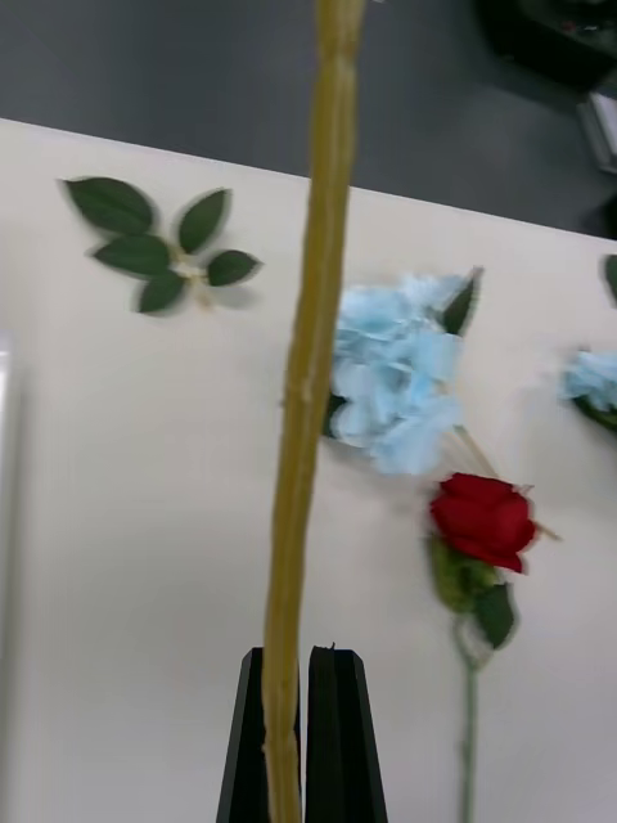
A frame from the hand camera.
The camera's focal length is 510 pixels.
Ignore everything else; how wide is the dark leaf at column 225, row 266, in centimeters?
~2.4 cm

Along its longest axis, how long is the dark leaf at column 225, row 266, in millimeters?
~36 mm

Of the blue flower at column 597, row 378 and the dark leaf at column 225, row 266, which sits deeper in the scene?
the blue flower

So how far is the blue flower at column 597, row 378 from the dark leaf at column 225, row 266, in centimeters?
~38.3 cm

